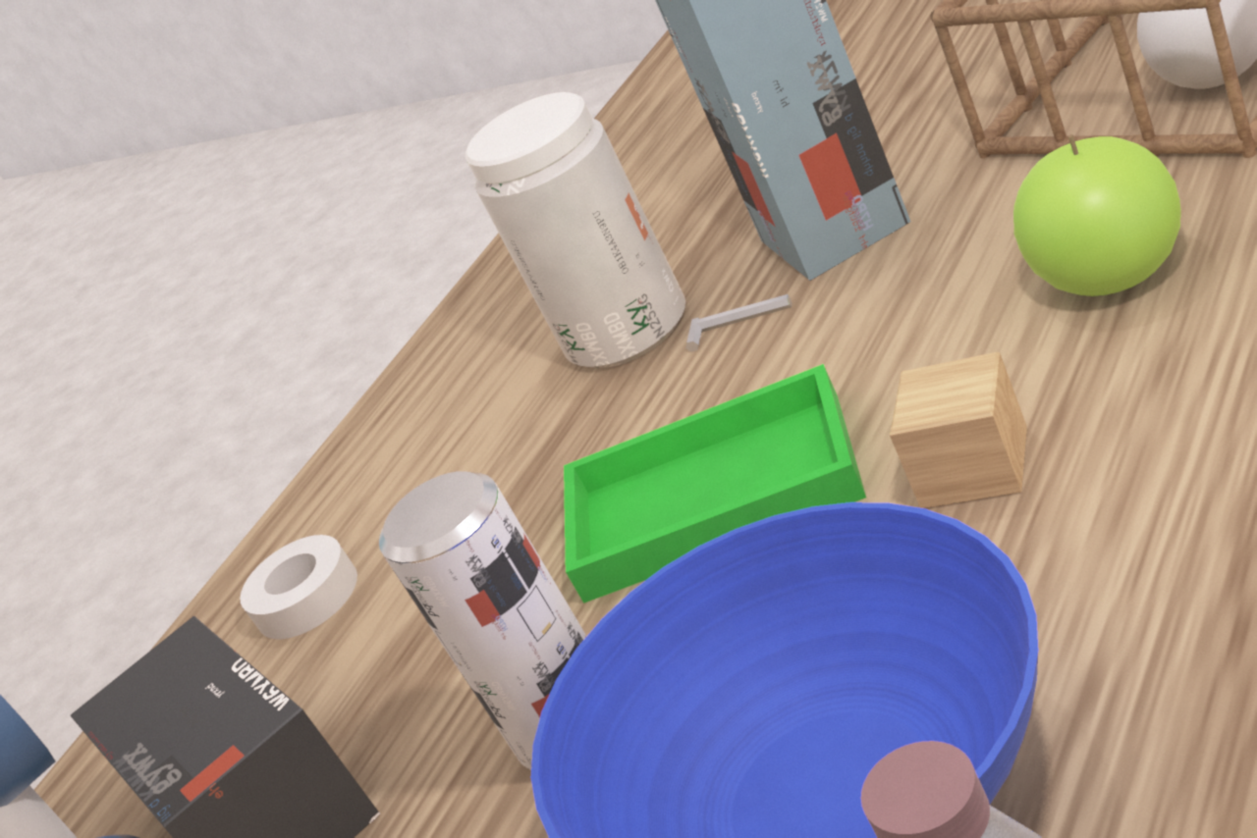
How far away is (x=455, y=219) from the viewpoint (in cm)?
351.2

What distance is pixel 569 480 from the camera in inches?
33.60

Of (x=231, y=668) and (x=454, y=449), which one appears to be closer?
(x=231, y=668)

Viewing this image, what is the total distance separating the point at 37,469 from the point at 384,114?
1.383 meters

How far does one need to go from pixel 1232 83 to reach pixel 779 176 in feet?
0.788

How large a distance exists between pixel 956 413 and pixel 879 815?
326 mm

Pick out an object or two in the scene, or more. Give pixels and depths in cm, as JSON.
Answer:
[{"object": "hex key", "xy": [734, 318], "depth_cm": 94.9}, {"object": "jar", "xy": [575, 231], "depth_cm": 91.6}]

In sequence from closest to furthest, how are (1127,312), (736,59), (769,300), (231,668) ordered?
(231,668)
(1127,312)
(736,59)
(769,300)

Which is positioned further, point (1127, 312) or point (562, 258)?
point (562, 258)

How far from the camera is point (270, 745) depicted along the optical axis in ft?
2.291

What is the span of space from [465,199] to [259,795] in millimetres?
2949

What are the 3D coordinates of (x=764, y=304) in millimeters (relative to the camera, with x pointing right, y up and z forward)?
(77, 65, 942)

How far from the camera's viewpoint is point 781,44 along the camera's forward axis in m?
0.889

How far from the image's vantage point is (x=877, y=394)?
83.7 cm

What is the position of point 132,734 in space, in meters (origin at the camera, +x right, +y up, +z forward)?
(-0.223, -0.142, 0.742)

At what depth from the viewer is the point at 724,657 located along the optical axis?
2.249ft

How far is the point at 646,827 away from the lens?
63.5 cm

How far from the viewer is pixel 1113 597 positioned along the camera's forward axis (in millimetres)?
658
